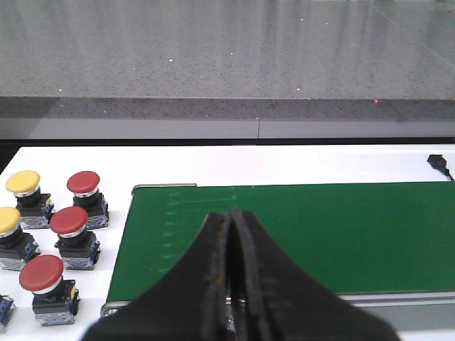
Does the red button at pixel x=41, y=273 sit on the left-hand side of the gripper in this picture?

Yes

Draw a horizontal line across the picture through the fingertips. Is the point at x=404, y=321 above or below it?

Below

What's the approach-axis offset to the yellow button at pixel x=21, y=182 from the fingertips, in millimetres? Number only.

295

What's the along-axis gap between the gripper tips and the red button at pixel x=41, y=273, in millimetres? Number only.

175

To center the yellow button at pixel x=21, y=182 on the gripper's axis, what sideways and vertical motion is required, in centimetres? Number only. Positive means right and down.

(-24.5, 10.9)

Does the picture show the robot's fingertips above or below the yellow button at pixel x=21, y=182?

Below

